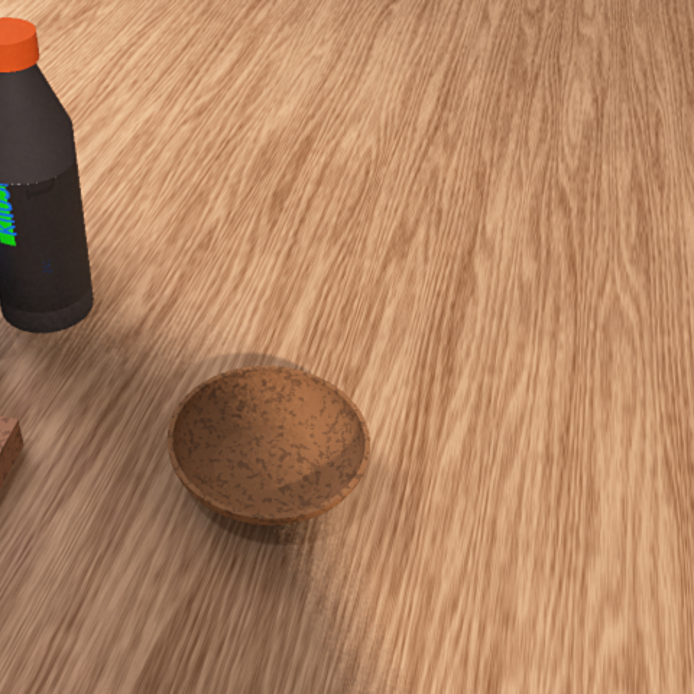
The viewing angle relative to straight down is 48°.
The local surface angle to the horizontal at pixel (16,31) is 0°.
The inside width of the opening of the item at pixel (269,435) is 3.6 inches.
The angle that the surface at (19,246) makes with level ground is 90°.
